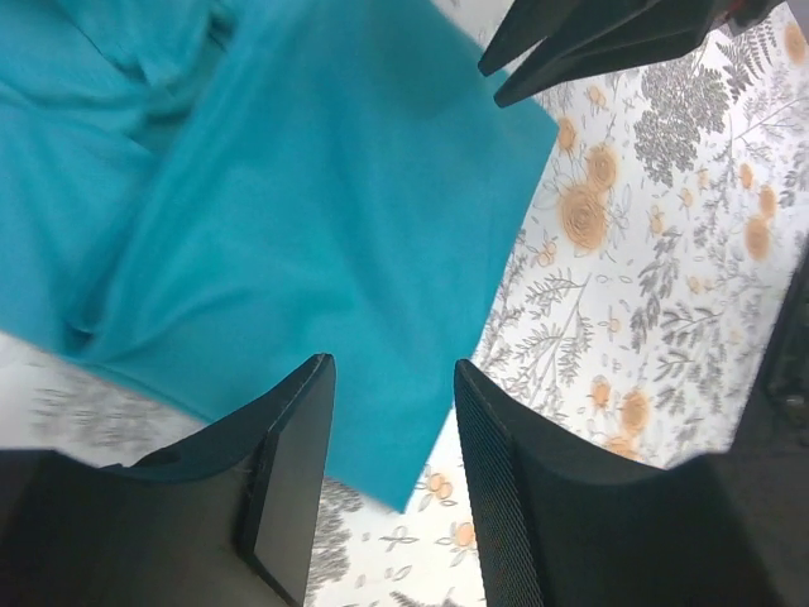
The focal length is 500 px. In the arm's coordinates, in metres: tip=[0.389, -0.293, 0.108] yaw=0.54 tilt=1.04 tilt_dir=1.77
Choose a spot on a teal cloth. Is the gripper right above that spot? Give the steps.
Teal cloth: pixel (266, 201)
Where the gripper would land: (294, 359)
Error right in the image ≈ -0.015 m
Error up in the image ≈ 0.071 m
Image right, in the arm's axes = (cos(yaw), sin(yaw)) = (cos(0.54), sin(0.54)) = (0.858, 0.514)
Image up, in the arm's axes = (-sin(yaw), cos(yaw)) = (-0.514, 0.858)
Move = error right * image right + error up * image up = -0.015 * (0.858, 0.514) + 0.071 * (-0.514, 0.858) = (-0.049, 0.053) m
Goal = tip + move = (0.389, -0.293) + (-0.049, 0.053) = (0.340, -0.240) m
Distance to move = sqrt((-0.049)^2 + 0.053^2) = 0.072 m
Lined up (within 0.02 m)? 0.072 >= 0.02, so no
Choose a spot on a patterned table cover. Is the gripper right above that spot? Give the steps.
Patterned table cover: pixel (664, 233)
Where the gripper would land: (294, 359)
Error right in the image ≈ 0.286 m
Error up in the image ≈ 0.091 m
Image right, in the arm's axes = (cos(yaw), sin(yaw)) = (cos(0.54), sin(0.54)) = (0.858, 0.514)
Image up, in the arm's axes = (-sin(yaw), cos(yaw)) = (-0.514, 0.858)
Move = error right * image right + error up * image up = 0.286 * (0.858, 0.514) + 0.091 * (-0.514, 0.858) = (0.199, 0.225) m
Goal = tip + move = (0.389, -0.293) + (0.199, 0.225) = (0.588, -0.068) m
Distance to move = sqrt(0.199^2 + 0.225^2) = 0.300 m
Lined up (within 0.02 m)? 0.300 >= 0.02, so no
